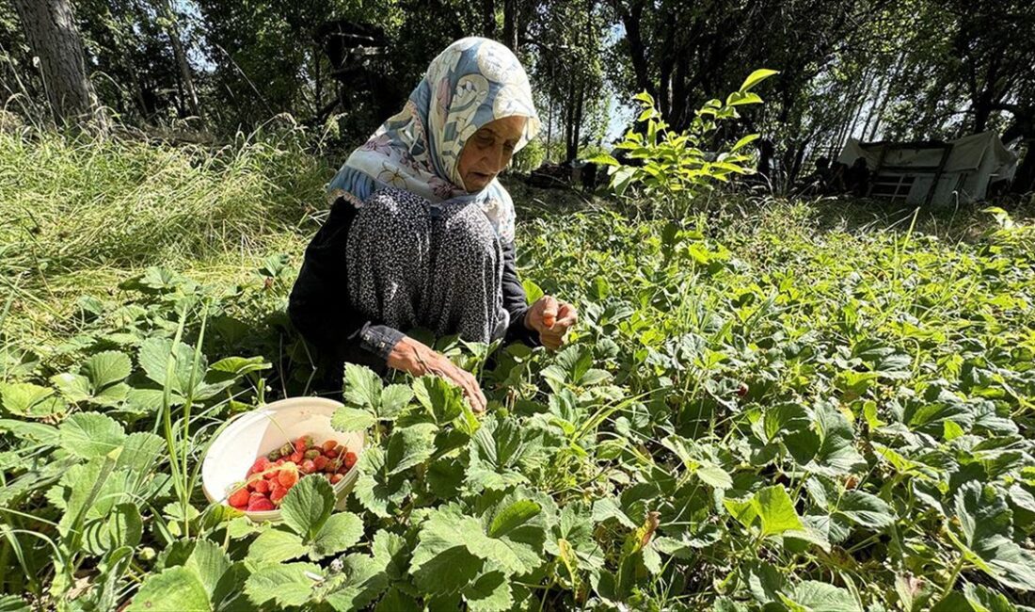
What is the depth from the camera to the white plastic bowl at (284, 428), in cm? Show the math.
Edges: (203, 458), (358, 458)
Physical size across the view ~ 34.3 cm
Size in pixels = 358 - 203 = 155 px
Focal length ~ 470 px
Depth = focal length * physical size / size in pixels = 470 * 34.3 / 155 = 104.0 cm
